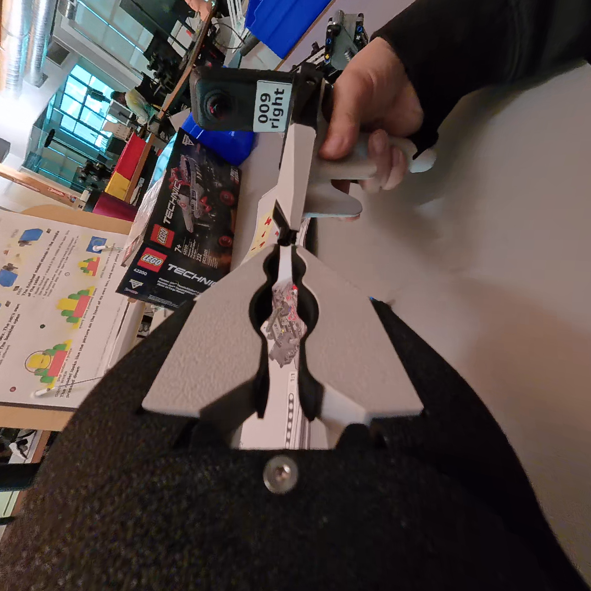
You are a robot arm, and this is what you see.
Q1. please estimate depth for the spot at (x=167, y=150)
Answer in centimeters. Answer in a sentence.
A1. The estimated depth of the spot at (x=167, y=150) from the camera is 49.4 centimeters.

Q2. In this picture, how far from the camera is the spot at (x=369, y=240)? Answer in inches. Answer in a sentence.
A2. In this image, the depth of the spot at (x=369, y=240) is roughly 11.0 inches.

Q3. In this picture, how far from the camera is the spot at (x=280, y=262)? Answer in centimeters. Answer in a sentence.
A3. The distance from the camera to the spot at (x=280, y=262) is 13.3 centimeters.

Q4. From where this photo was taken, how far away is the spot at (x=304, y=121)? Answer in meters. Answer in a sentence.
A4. From the viewpoint of this photo, the spot at (x=304, y=121) is 0.159 meters away.

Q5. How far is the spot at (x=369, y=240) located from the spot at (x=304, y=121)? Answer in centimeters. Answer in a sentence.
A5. The real-world distance between the spot at (x=369, y=240) and the spot at (x=304, y=121) is approximately 14.5 centimeters.

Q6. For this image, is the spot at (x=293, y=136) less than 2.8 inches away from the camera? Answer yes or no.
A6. No

